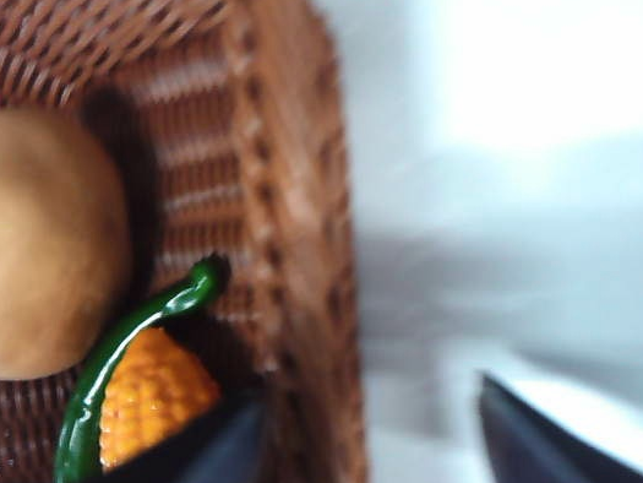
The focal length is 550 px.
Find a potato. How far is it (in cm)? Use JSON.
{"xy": [41, 244], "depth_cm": 16.1}
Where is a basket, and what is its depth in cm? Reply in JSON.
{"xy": [285, 171], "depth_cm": 10.8}
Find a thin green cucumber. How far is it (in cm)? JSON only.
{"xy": [130, 332], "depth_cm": 18.1}
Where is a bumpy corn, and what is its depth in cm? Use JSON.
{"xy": [158, 405], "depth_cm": 15.9}
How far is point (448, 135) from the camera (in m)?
0.157
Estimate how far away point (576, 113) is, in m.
0.140
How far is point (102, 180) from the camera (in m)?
0.176
